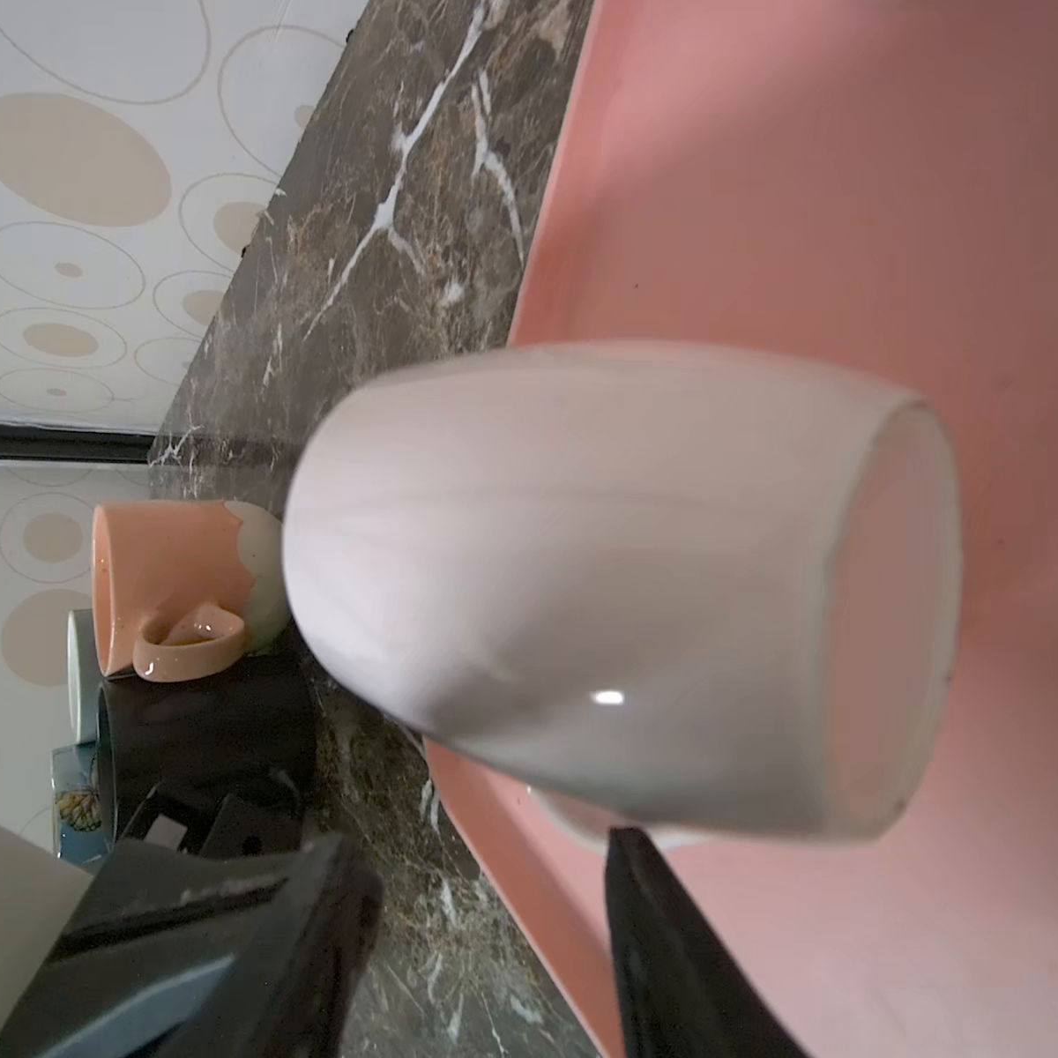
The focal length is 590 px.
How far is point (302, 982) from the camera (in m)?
0.072
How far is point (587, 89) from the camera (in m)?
0.149
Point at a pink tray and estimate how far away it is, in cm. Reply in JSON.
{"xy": [1003, 204], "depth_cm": 9.5}
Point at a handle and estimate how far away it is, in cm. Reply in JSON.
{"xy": [197, 648], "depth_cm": 28.2}
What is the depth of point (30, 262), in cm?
45.4
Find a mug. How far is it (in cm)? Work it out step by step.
Position in the image: (186, 589)
Opposite edges: (190, 501), (190, 678)
Size in pixels = 678 - 501 = 177 px
Actual size: about 9.3 cm
Depth = focal length * actual size / size in pixels = 590 * 9.3 / 177 = 31.0 cm
